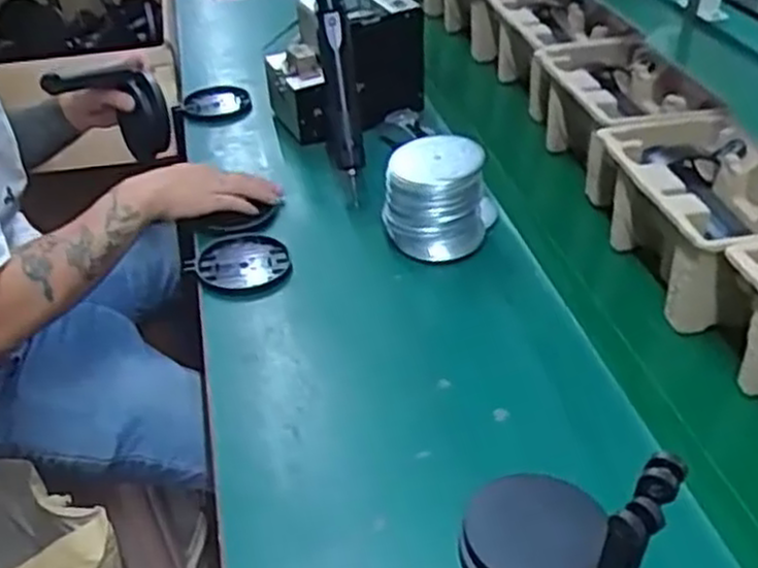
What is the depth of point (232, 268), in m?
0.84
